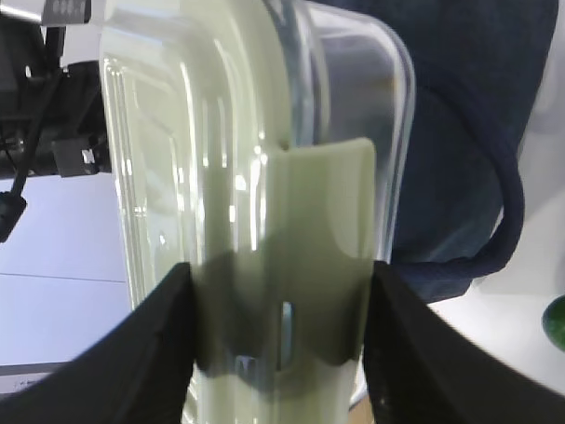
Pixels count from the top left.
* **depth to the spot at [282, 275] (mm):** 86
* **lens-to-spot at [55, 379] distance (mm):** 71
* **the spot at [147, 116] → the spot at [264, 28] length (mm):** 50
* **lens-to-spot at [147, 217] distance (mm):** 136
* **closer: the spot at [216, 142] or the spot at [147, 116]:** spot at [216, 142]
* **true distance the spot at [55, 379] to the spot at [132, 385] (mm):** 13
